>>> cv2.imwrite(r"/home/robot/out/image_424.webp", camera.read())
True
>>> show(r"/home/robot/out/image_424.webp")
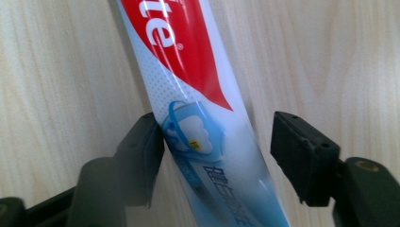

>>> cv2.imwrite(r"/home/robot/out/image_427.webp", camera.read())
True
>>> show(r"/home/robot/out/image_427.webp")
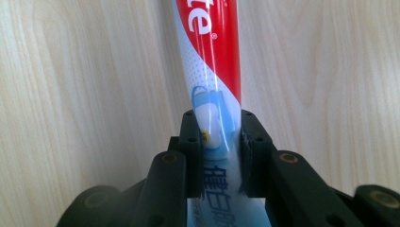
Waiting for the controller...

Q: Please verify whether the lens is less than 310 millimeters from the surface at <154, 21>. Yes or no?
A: Yes
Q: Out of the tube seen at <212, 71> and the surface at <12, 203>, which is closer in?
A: The tube seen at <212, 71>
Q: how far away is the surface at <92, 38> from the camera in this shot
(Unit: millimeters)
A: 134 millimeters
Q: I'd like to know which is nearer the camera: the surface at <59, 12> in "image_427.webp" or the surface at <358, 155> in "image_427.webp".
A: The surface at <59, 12> in "image_427.webp"
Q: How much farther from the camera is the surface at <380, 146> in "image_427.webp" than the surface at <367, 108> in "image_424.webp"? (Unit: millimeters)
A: 29 millimeters
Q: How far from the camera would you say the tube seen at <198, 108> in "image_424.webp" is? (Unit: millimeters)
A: 81 millimeters
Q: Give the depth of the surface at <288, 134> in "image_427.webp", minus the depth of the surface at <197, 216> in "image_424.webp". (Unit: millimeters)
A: 45 millimeters
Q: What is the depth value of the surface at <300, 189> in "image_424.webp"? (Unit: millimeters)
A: 77 millimeters
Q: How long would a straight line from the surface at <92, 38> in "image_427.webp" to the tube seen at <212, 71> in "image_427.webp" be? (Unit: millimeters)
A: 98 millimeters
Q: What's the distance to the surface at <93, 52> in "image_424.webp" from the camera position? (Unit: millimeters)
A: 105 millimeters
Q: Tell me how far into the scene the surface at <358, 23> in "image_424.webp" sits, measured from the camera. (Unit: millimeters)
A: 124 millimeters
